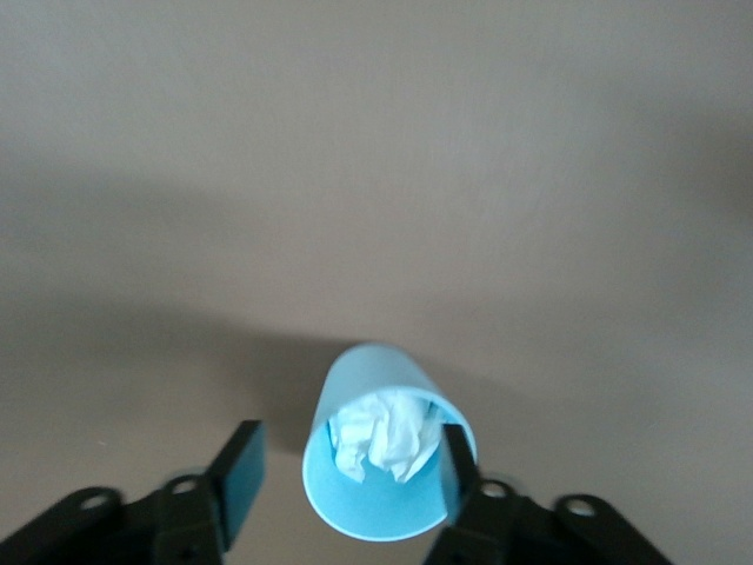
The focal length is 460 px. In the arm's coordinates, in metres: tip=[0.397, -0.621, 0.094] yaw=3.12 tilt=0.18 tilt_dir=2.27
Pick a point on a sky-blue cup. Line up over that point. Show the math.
Sky-blue cup: at (378, 509)
Where the gripper would land: (343, 374)
Error right in the picture ≈ 0.013 m
Error up in the picture ≈ -0.047 m
Picture right, in the arm's axes = (cos(yaw), sin(yaw)) = (cos(3.12), sin(3.12)) = (-1.000, 0.022)
Picture up, in the arm's axes = (-sin(yaw), cos(yaw)) = (-0.022, -1.000)
Move = error right · picture right + error up · picture up = 0.013 · (-1.000, 0.022) + (-0.047) · (-0.022, -1.000) = (-0.012, 0.047) m
Goal = tip + move = (0.397, -0.621) + (-0.012, 0.047) = (0.385, -0.574) m
Length of the move = √((-0.012)² + 0.047²) = 0.049 m
Lined up to begin with (within 0.02 m)? 0.049 ≥ 0.02, so no
